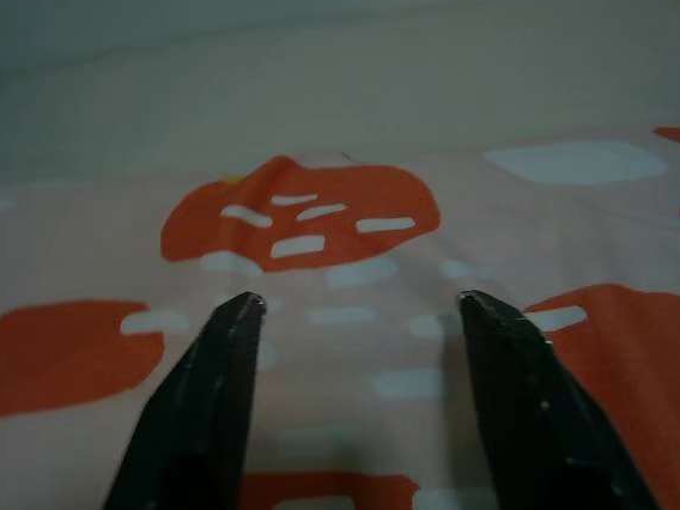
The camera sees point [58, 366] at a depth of 114 mm.
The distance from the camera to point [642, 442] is 92 mm.
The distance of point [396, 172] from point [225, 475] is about 115 mm.
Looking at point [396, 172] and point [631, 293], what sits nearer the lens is point [631, 293].
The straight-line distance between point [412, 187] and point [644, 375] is 82 mm.
